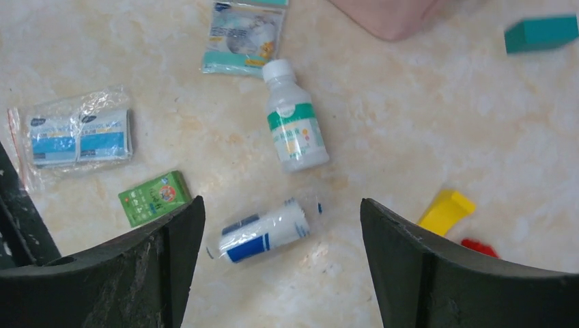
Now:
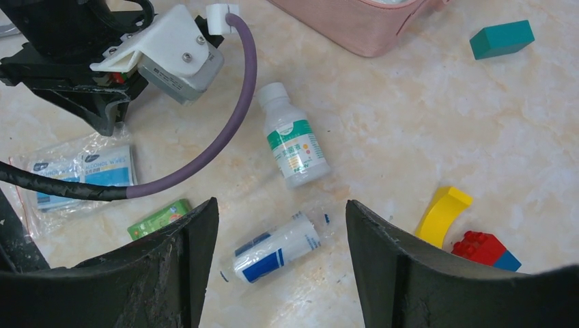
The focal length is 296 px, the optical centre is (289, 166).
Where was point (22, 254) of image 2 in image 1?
[19, 206]
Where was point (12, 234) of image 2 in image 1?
[10, 185]
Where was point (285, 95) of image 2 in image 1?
[290, 73]
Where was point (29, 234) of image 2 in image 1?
[24, 188]
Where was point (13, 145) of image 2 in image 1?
[12, 97]
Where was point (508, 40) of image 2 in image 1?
[548, 36]
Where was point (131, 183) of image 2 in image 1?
[126, 149]
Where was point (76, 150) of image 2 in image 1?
[74, 109]
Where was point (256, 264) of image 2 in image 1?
[241, 246]
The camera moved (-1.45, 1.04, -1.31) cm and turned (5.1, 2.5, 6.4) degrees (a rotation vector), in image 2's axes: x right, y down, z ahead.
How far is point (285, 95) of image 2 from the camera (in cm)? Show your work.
Same point in image 1: (290, 73)
Lens distortion: small
With the camera's turn undone = (290, 73) rotated by (-5.1, -2.5, -6.4) degrees = (269, 102)
Shift in x = 269 − 285 = -16 px
Pixels from centre = 269 − 289 = -20 px
Depth = (focal length × move right − pixels from centre × move ahead) ÷ shift = (296 × (-1.45) − (-20) × (-1.31)) ÷ (-16) = (-429.2 − 26.2) ÷ (-16) = -455.4 ÷ (-16) = 28.5 cm
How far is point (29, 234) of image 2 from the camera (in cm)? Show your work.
Same point in image 1: (24, 188)
Lens distortion: small
With the camera's turn undone = (24, 188) rotated by (-5.1, -2.5, -6.4) degrees = (1, 248)
Shift in x = 1 − 29 = -28 px
Pixels from centre = 1 − 289 = -288 px
Depth = (focal length × move right − pixels from centre × move ahead) ÷ shift = (296 × (-1.45) − (-288) × (-1.31)) ÷ (-28) = (-429.2 − 377.28) ÷ (-28) = -806.48 ÷ (-28) = 28.8 cm
